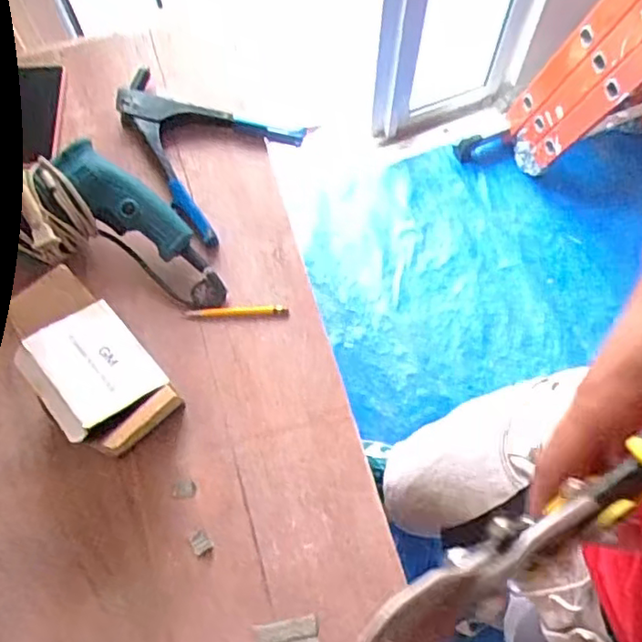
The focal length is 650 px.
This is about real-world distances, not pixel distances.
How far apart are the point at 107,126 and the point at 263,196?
0.726 feet

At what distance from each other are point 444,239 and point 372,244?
18.4 centimetres

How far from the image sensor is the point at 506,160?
1703mm

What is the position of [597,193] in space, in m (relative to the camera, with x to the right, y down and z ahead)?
(0.748, -0.344, 1.747)

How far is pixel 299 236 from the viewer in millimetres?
1625

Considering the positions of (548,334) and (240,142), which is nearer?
(240,142)

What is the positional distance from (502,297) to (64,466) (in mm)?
1170

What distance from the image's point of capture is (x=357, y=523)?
2.184ft

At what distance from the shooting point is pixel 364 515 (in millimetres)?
669

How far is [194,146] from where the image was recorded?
33.14 inches

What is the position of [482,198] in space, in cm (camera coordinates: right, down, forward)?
(42.2, -32.0, 168.6)

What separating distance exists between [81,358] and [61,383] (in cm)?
3.1

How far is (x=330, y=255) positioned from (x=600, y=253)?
26.76 inches

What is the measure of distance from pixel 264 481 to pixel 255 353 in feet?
0.474

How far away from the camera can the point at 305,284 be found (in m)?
0.775

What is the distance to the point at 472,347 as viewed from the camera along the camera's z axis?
5.025ft

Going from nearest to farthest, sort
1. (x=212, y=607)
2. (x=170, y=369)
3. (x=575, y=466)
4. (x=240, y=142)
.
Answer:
(x=575, y=466) → (x=212, y=607) → (x=170, y=369) → (x=240, y=142)

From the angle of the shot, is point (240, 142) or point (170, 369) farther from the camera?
point (240, 142)

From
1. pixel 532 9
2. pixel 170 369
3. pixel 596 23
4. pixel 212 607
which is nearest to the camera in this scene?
pixel 212 607

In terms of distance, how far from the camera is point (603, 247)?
163.8 cm

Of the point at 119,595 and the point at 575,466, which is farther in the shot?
the point at 119,595

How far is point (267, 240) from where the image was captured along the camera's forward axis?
788 millimetres

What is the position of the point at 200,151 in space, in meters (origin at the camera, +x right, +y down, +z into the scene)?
(-0.157, -0.220, 0.840)
